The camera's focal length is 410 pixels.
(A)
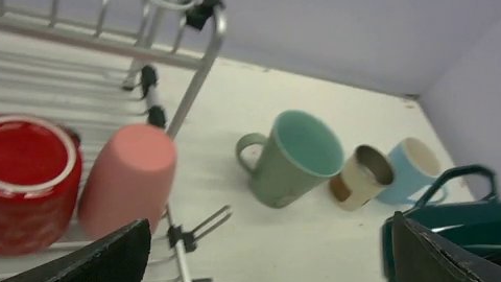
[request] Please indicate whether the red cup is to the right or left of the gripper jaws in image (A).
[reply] left
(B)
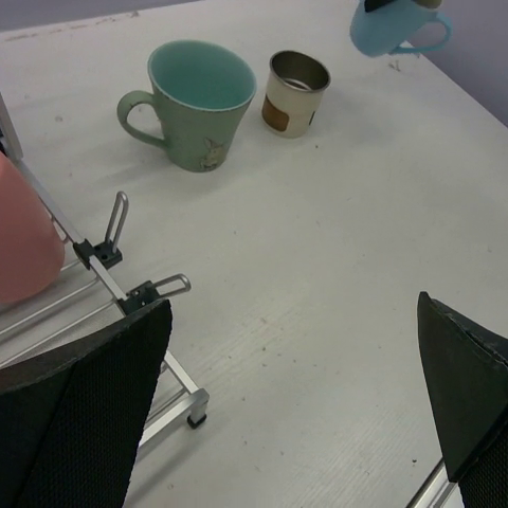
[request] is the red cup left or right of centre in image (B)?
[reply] left
